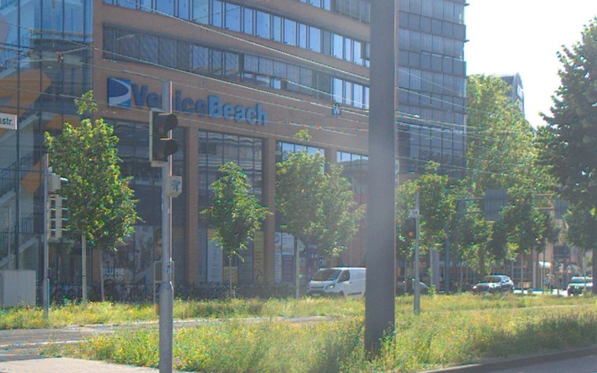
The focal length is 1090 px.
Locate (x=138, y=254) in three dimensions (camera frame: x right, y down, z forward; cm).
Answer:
(-982, 395, 6618)

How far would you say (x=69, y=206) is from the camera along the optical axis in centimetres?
3437

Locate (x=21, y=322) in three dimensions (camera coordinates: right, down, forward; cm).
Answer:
(-721, 335, 2759)

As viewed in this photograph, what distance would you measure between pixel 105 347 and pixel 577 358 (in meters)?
7.94

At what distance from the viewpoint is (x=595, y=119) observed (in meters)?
24.1

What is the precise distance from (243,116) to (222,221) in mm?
15901

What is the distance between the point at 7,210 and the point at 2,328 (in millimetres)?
32099

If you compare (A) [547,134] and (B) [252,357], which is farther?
(A) [547,134]

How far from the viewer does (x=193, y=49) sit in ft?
229

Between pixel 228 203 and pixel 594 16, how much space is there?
116 ft

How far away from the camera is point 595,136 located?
24.1 meters

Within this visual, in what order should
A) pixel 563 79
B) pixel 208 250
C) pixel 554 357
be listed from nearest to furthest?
1. pixel 554 357
2. pixel 563 79
3. pixel 208 250

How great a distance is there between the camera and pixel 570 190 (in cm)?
2473

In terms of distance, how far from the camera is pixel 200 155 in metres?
69.8

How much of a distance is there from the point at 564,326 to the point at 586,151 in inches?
216

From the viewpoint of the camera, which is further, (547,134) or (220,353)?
(547,134)

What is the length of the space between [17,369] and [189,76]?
5594cm

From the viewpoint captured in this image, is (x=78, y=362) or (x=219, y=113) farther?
(x=219, y=113)

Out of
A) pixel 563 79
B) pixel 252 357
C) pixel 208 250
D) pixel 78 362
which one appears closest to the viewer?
pixel 252 357

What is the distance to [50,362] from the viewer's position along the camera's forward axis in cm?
1592

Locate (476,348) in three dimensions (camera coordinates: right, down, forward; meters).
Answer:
(2.84, 2.48, 17.70)

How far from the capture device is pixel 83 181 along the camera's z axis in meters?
35.3

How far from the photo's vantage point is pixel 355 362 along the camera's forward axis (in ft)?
47.8
